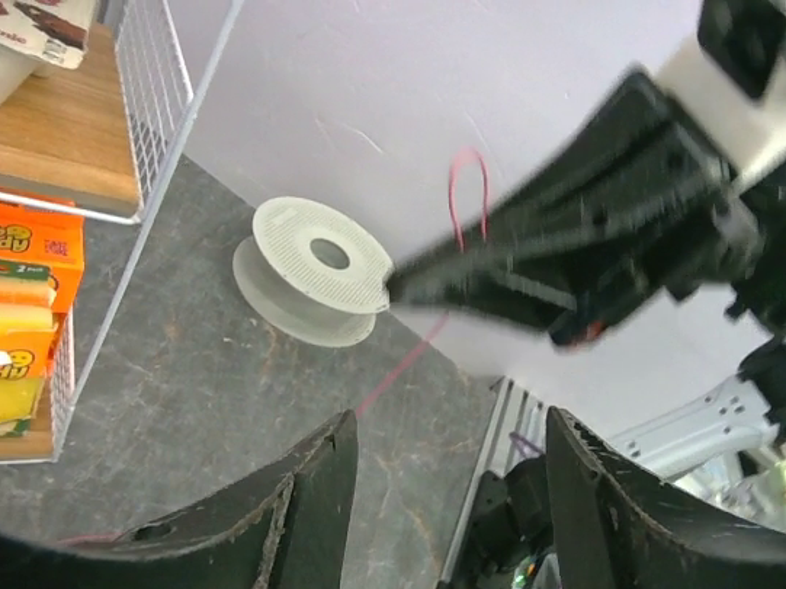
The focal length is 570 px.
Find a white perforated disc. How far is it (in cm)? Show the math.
Pixel: (298, 316)
Edges: (233, 263), (358, 342)
Size in the image = sqrt((358 - 233)^2 + (342 - 263)^2) = 148 px
Real size: about 17.9 cm
Distance = focal length * real size / size in the image = 570 * 17.9 / 148 = 68.9 cm
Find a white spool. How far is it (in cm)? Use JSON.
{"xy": [311, 269], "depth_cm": 67.0}
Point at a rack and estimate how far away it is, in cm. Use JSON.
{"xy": [131, 101], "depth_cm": 35.6}
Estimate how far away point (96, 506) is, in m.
0.433
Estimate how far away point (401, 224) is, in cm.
80.3
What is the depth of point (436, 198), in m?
0.774
